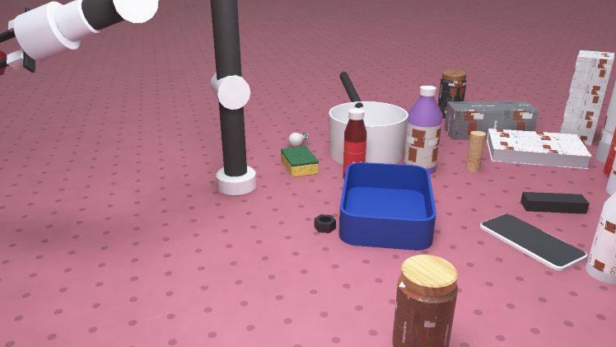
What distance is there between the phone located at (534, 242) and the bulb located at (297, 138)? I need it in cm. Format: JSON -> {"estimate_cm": 56}
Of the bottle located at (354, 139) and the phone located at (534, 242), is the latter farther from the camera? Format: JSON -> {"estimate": false}
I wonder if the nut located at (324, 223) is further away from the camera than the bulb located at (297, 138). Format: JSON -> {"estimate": false}
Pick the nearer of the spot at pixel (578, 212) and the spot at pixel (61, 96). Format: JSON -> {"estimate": "spot at pixel (578, 212)"}
